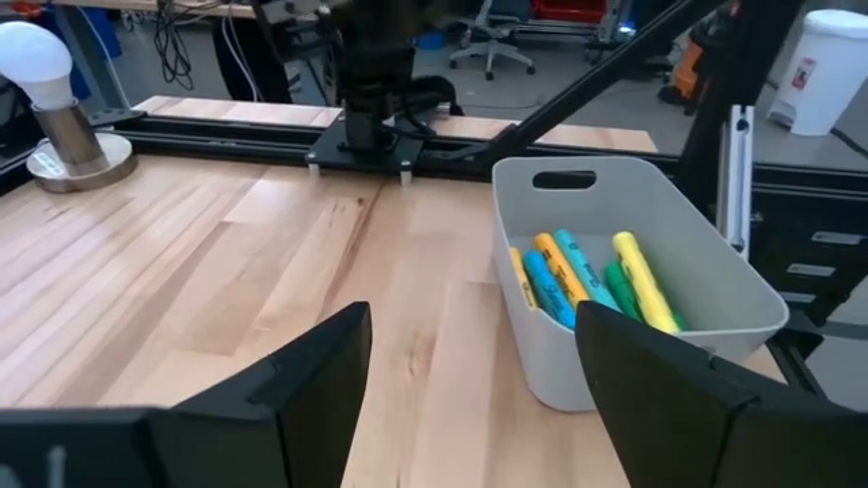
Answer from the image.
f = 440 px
The range from the camera to the yellow marker at x=653, y=302 is 308mm.
To line up with the yellow marker at x=653, y=302, the gripper must shift right.
